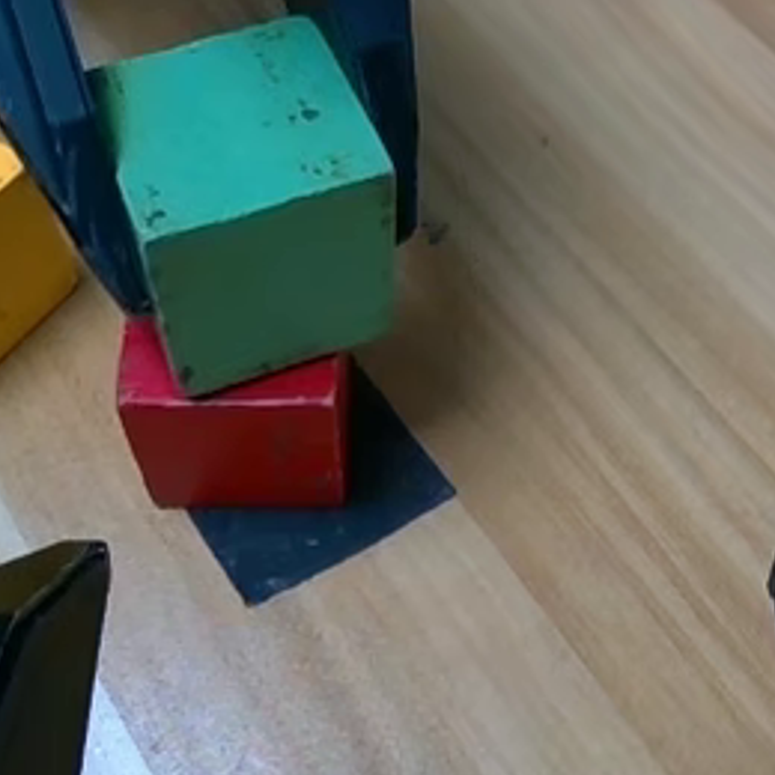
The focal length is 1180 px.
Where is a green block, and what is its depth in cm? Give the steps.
Pixel: (254, 165)
Edges: (215, 37), (308, 358)
Size in pixels = sqrt((308 - 215)^2 + (358 - 37)^2) = 334 px
Real size: about 5.7 cm
Depth = focal length * real size / size in pixels = 1180 * 5.7 / 334 = 20.1 cm
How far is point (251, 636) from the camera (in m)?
0.226
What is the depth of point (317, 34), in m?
0.205
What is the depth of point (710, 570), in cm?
22.5
